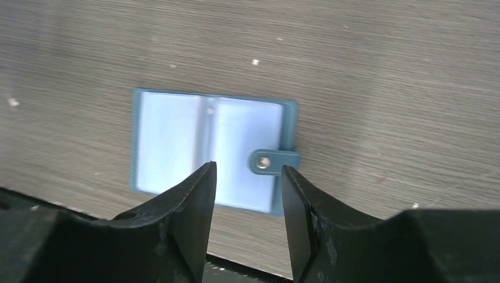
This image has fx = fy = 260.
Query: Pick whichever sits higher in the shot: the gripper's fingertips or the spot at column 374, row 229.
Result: the gripper's fingertips
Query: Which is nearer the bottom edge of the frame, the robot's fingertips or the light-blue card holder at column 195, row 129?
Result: the robot's fingertips
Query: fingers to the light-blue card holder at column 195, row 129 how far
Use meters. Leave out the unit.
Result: 0.103
